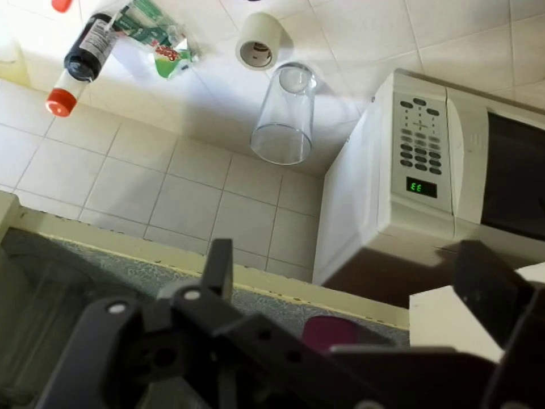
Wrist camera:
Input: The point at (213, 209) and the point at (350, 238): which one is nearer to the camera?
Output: point at (350, 238)
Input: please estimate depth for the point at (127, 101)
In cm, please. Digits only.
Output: 72.6
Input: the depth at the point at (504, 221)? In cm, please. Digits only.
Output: 48.5
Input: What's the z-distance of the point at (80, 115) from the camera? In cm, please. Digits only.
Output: 73.6
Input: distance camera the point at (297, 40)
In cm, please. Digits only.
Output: 57.2
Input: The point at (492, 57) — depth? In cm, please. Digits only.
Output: 55.0
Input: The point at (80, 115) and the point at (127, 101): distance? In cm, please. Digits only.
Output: 9.1
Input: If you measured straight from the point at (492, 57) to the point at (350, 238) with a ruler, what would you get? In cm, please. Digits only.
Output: 30.0
